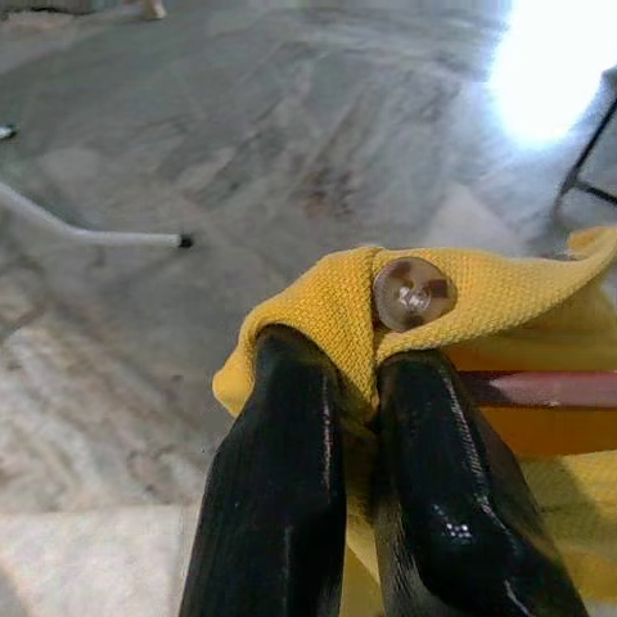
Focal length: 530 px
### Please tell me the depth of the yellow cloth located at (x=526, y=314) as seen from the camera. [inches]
3.2 inches

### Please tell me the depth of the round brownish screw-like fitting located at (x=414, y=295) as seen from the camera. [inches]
3.3 inches

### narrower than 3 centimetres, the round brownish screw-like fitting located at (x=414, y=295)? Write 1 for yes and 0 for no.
1

